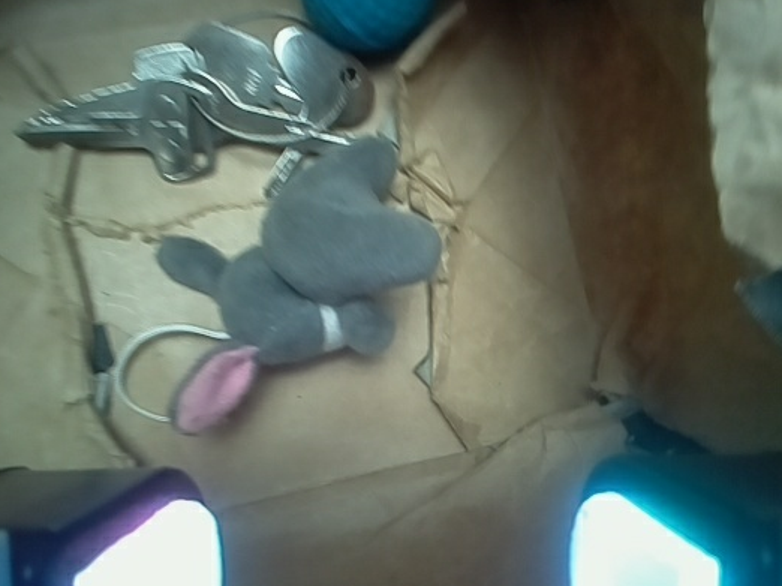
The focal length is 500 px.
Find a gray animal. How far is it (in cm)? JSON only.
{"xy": [321, 270], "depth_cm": 12.8}
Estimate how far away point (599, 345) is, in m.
0.164
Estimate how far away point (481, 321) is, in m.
0.162
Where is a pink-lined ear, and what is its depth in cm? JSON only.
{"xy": [214, 390], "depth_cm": 13.4}
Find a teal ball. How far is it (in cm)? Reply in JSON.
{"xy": [364, 0], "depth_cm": 13.5}
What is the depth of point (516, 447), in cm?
15.8
